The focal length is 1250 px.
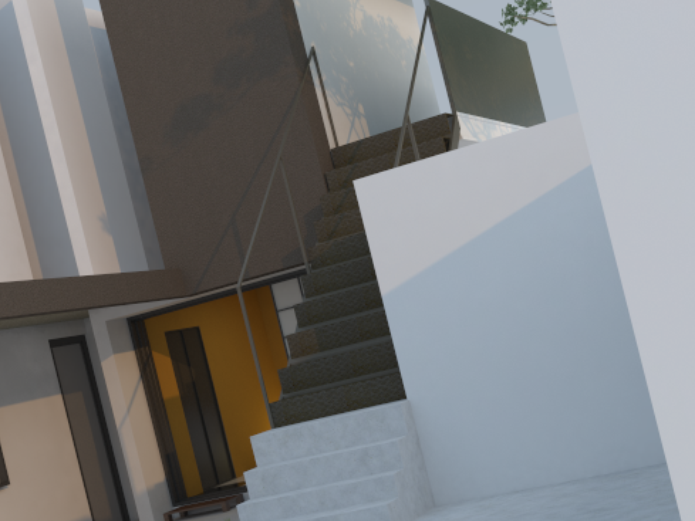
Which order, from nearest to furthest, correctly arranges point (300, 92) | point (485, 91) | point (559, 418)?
point (559, 418), point (300, 92), point (485, 91)

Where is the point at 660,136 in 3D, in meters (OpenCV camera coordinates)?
(0.91, -0.36, 3.66)

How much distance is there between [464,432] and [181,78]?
189 inches

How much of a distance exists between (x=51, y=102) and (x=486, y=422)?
622cm

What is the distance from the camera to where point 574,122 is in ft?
25.6

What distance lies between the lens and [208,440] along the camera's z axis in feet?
43.7

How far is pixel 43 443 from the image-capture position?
40.0ft

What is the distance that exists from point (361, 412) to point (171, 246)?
380 centimetres

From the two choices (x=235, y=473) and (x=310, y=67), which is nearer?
(x=310, y=67)

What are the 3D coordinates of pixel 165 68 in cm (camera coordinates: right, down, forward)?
(-163, -172, 1146)

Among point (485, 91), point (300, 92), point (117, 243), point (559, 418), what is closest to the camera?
point (559, 418)

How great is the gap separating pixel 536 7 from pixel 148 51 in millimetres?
3500

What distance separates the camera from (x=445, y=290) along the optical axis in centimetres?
820

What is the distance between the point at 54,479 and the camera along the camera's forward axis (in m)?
12.2

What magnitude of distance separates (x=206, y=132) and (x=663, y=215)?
26.3ft

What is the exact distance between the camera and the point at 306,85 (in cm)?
1105

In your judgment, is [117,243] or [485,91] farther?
[117,243]

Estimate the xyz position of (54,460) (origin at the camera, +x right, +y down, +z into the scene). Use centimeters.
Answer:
(-285, 196, 1227)

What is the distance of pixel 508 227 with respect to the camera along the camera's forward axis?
315 inches

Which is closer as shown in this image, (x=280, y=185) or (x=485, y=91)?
(x=280, y=185)

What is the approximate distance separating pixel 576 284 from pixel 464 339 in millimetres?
832

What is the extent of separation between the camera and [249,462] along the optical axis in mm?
13942

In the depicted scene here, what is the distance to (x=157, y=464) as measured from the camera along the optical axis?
40.5 feet
